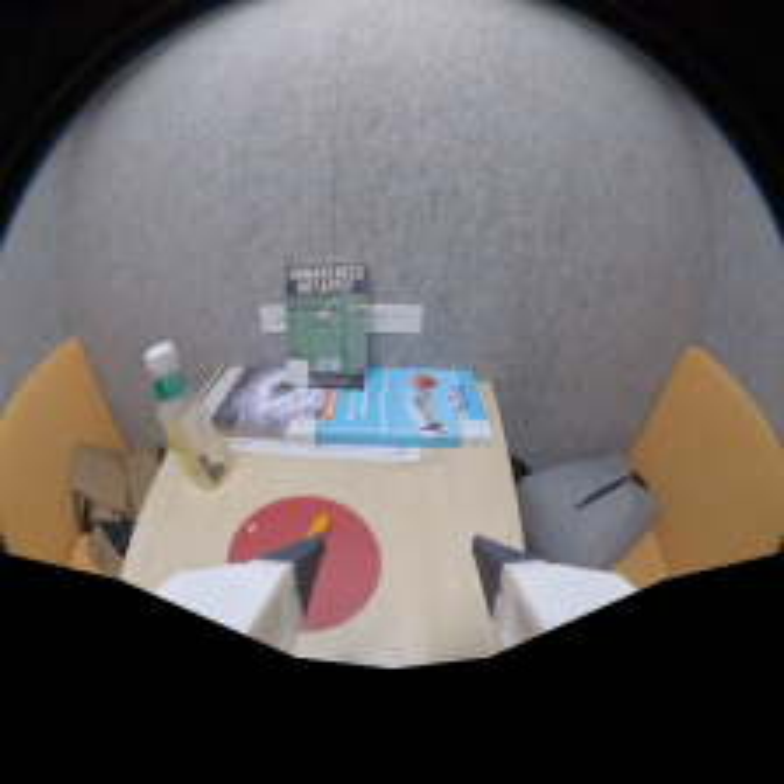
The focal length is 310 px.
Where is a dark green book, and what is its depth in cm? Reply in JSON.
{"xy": [327, 302], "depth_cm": 47.4}
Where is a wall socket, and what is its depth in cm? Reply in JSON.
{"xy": [386, 320], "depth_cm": 52.3}
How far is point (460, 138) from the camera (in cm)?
33.7
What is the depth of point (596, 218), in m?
0.386
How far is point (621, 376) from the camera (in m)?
0.575
